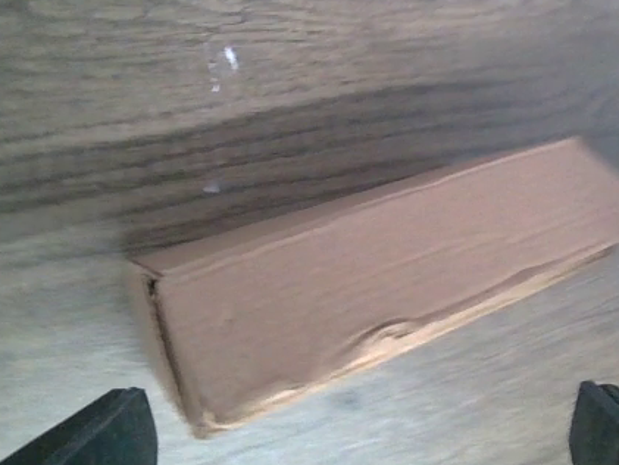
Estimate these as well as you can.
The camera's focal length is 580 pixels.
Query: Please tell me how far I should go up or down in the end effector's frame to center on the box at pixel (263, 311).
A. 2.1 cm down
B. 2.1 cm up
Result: A
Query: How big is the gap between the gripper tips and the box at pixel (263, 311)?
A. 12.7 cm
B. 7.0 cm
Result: B
